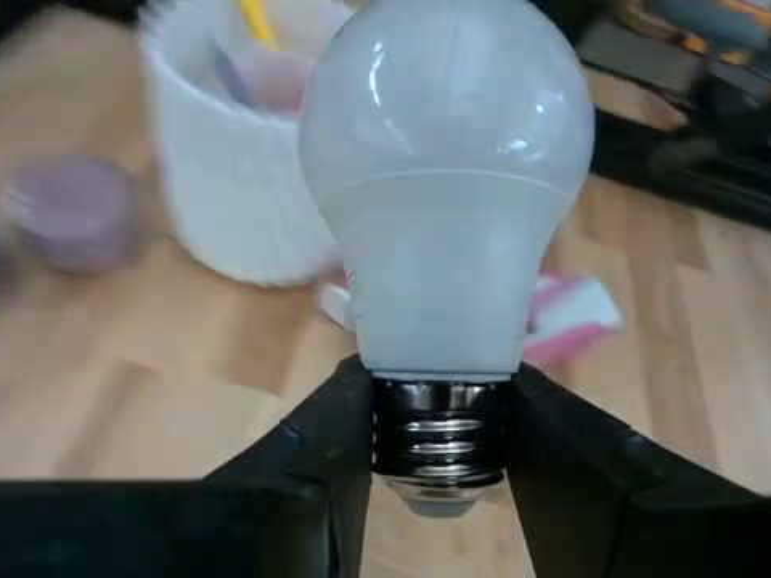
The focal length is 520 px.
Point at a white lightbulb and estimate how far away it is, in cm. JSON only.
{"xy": [445, 135], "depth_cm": 8.7}
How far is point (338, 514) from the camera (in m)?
0.06
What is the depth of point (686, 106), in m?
0.53
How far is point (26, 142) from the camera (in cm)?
32.9
